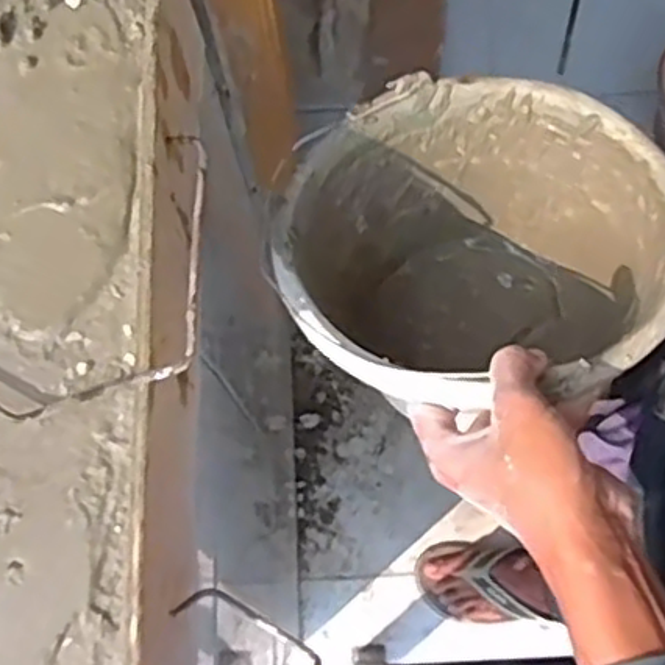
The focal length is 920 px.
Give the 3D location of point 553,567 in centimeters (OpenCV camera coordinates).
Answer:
(10.3, 11.0, 43.3)

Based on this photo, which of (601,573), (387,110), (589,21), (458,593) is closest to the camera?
(601,573)

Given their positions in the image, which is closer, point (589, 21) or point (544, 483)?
point (544, 483)

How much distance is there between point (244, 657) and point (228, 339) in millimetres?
472

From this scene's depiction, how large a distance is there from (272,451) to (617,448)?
0.91 meters

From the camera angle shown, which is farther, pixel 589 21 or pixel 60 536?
pixel 589 21

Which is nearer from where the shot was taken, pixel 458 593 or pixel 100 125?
pixel 100 125

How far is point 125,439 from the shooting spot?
0.46 metres

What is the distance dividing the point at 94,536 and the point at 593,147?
0.41 metres

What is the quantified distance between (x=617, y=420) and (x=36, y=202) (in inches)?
15.67

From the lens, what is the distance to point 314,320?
542mm

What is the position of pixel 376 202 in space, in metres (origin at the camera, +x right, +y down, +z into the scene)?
(0.033, -0.096, 0.676)

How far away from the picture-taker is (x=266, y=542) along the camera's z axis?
1.41m

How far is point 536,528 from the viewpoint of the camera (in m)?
0.44

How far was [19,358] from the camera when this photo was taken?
468 mm

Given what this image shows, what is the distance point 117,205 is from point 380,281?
275 millimetres

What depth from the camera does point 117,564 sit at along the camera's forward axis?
0.44 m

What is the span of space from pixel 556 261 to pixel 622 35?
3.207 ft

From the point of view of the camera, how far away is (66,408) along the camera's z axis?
1.498 ft

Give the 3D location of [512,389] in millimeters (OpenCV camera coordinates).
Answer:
(91, 29, 466)

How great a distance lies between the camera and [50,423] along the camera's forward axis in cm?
46.1

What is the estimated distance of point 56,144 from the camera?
1.634 feet

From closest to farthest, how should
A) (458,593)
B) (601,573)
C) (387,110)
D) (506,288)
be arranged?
(601,573)
(387,110)
(506,288)
(458,593)
